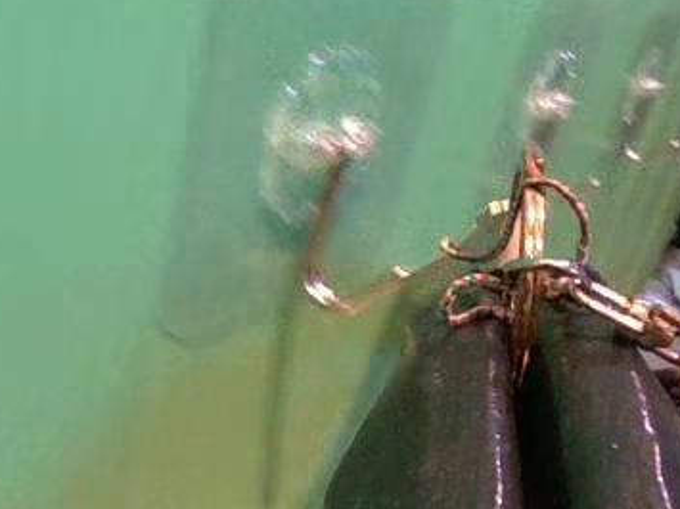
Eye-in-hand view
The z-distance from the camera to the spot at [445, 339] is 3.3in.
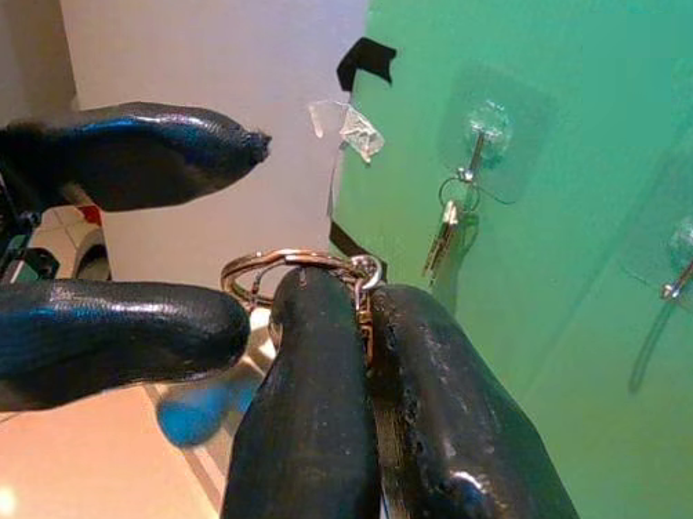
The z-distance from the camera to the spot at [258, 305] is 4.6in.
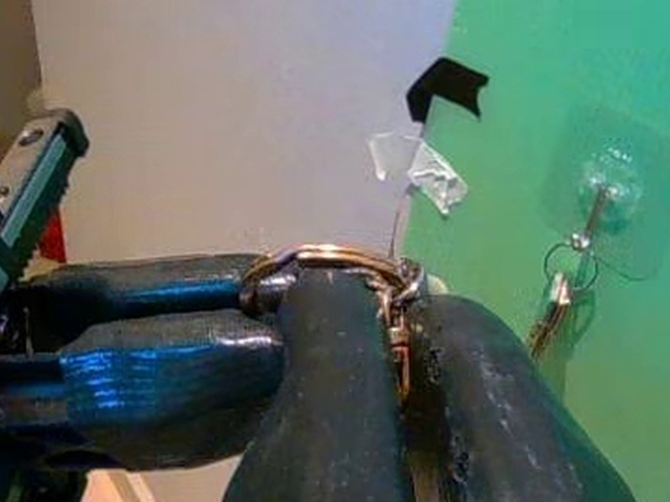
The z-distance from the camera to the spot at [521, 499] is 2.4in.
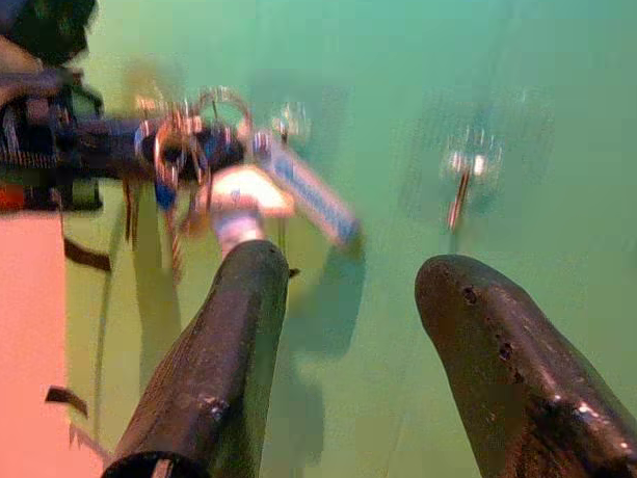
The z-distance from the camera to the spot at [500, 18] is 5.8in.
